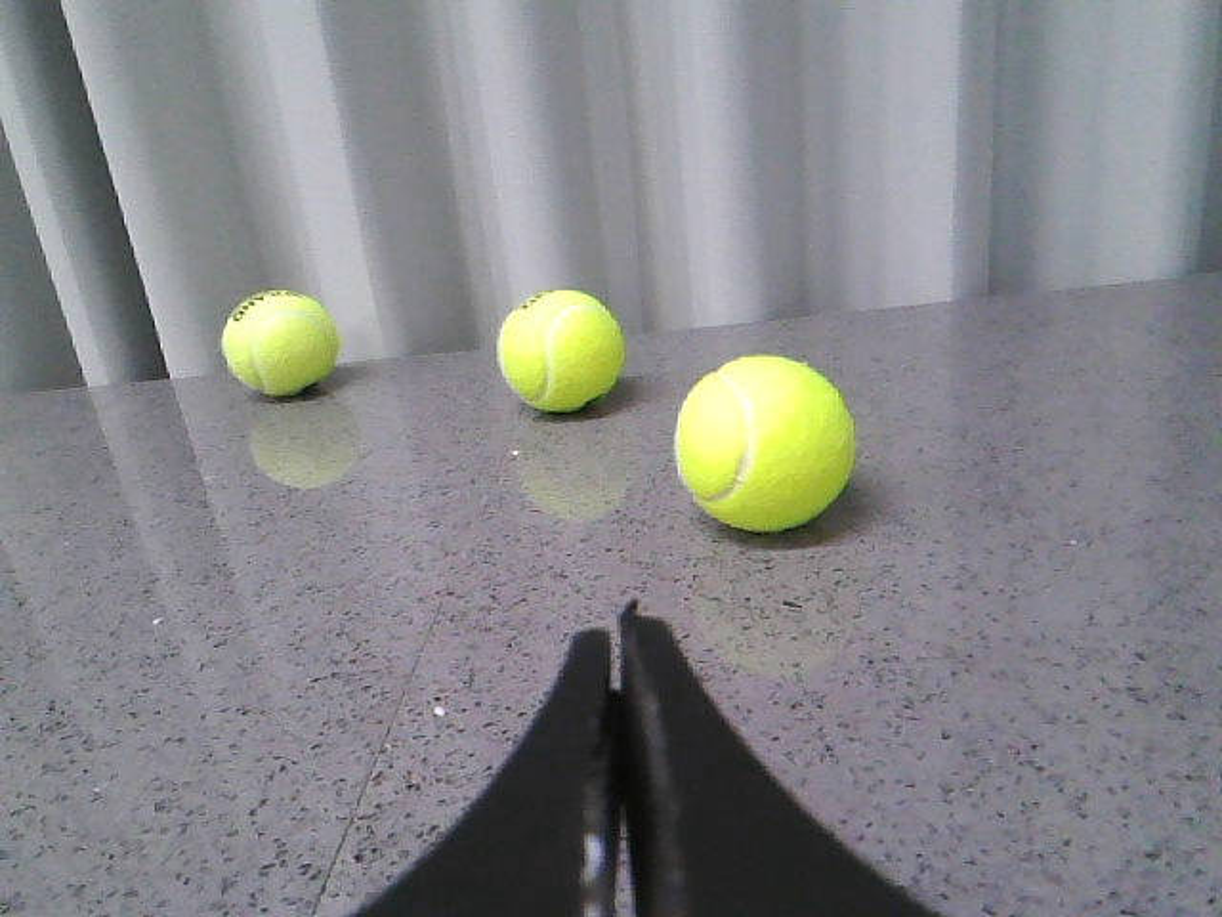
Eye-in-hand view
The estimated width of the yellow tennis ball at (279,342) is 3 in.
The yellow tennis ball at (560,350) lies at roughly 19 in from the camera.
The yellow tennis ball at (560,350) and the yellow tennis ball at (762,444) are 7 in apart.
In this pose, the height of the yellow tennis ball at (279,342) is 2 in.
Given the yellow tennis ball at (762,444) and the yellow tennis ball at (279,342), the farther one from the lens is the yellow tennis ball at (279,342).
